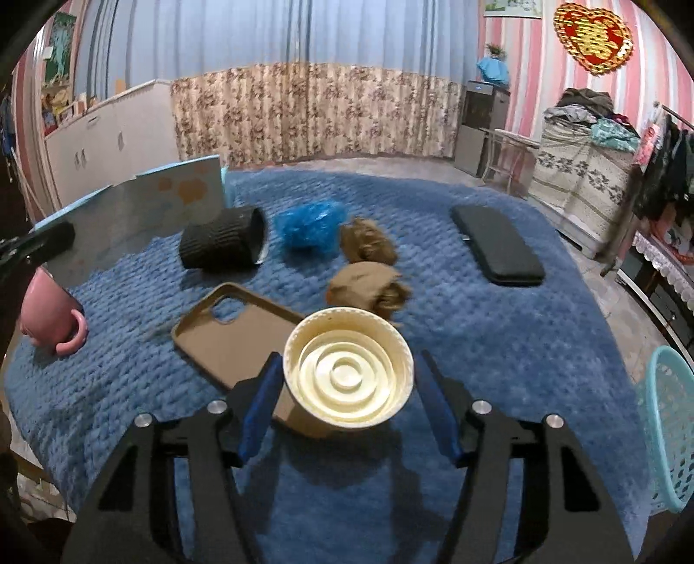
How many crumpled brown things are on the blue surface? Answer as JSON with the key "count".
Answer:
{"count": 2}
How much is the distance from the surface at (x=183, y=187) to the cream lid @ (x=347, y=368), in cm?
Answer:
15.4 centimeters.
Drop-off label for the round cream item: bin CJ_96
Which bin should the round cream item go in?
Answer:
Bin CJ_96
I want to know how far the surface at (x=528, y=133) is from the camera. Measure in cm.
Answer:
183.0 centimeters.
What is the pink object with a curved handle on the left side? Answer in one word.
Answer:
Mug
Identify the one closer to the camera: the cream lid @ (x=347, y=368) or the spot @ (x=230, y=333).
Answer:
The cream lid.
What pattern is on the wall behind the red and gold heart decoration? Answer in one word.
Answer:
Stripes
